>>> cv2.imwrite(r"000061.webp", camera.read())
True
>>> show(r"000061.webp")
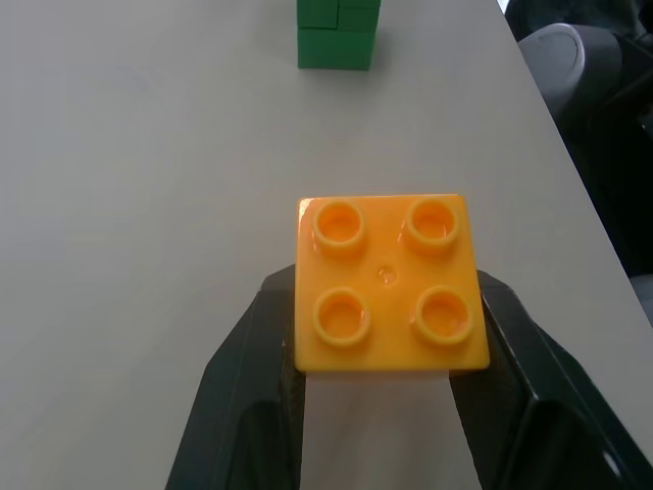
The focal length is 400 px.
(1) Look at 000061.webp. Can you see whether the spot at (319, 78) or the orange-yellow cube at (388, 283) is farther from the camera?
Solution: spot at (319, 78)
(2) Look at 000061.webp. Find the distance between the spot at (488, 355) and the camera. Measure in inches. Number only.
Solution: 2.7
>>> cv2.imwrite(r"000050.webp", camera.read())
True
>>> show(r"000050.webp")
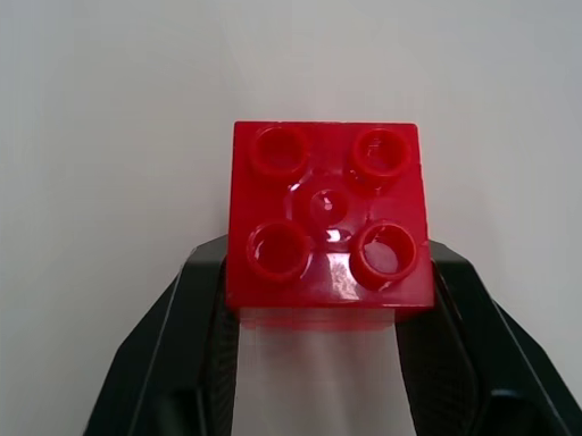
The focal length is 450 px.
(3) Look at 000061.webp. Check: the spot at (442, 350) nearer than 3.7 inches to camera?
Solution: yes
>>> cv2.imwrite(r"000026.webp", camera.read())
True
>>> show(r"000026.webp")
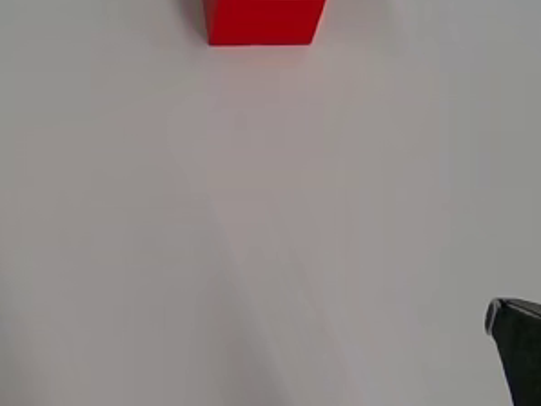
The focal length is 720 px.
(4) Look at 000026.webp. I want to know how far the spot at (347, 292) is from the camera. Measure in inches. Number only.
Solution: 6.7
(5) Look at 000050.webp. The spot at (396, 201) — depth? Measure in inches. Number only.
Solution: 2.9
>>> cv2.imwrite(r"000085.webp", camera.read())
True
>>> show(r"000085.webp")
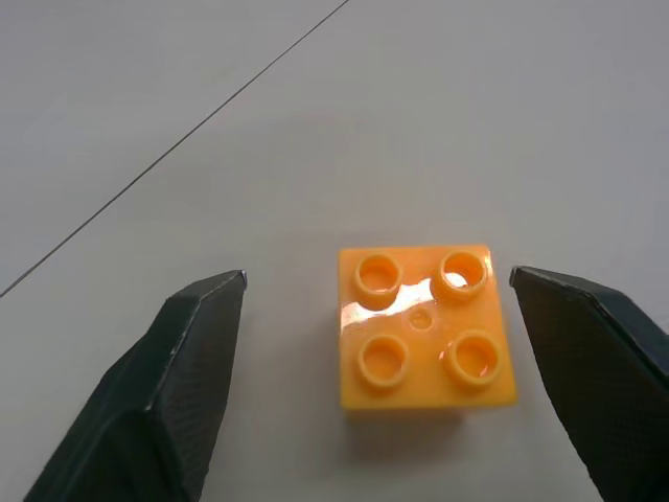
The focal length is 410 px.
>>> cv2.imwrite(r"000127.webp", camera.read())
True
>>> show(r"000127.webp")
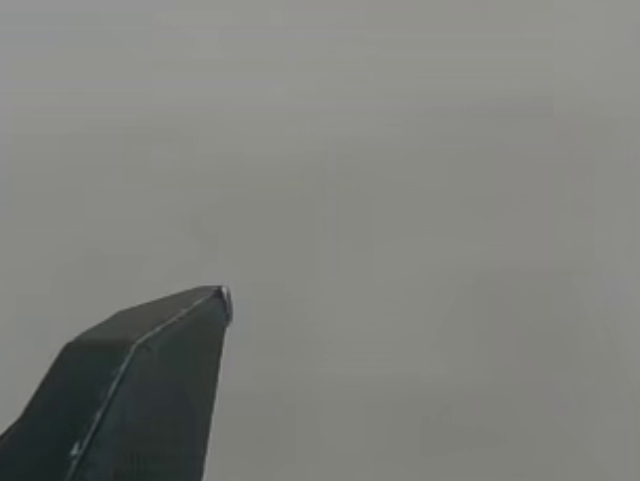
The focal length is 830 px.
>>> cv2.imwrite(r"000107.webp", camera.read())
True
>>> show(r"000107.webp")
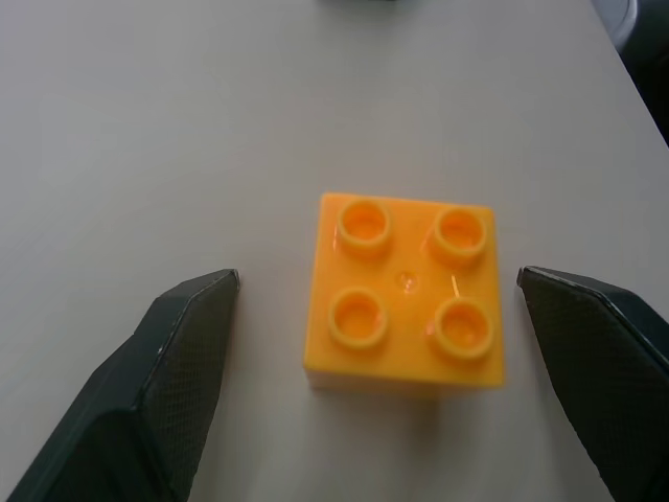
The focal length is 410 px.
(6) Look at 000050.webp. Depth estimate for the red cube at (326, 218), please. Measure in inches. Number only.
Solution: 2.8
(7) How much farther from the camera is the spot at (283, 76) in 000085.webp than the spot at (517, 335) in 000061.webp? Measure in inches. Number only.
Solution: 4.0
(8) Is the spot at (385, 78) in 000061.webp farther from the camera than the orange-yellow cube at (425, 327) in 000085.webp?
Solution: yes
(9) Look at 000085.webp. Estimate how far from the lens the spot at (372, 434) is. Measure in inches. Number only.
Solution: 3.8
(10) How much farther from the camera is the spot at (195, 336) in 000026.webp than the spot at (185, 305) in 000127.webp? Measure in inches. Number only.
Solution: 2.6
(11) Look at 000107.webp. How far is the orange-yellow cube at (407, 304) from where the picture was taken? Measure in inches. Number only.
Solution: 3.1
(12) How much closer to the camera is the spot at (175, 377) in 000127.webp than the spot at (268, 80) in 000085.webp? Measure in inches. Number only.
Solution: 3.4
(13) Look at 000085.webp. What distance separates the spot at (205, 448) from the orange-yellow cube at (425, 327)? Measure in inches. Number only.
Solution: 1.9
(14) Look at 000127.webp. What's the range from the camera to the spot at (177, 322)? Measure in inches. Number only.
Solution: 3.4
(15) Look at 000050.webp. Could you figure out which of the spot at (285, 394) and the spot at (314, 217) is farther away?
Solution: spot at (285, 394)
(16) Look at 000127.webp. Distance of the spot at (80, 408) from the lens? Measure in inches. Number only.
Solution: 2.7
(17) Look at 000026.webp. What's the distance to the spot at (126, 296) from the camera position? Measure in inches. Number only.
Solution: 6.3
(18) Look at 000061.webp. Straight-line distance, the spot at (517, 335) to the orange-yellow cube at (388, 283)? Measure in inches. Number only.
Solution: 0.9
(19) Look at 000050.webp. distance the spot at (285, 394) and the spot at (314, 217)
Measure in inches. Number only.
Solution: 1.9
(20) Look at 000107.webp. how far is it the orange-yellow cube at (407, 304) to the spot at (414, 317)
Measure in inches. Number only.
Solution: 0.1
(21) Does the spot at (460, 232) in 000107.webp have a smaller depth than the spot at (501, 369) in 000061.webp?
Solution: no
